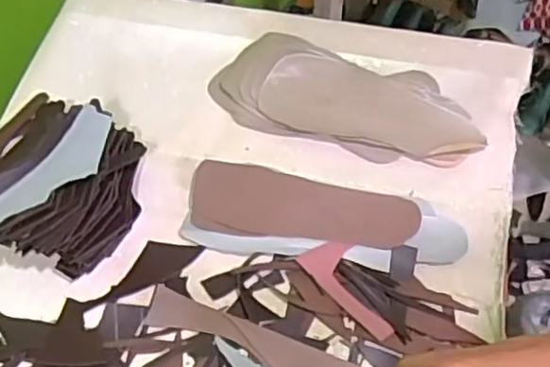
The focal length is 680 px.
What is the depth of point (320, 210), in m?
0.748
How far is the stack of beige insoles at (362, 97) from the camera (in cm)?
81.5
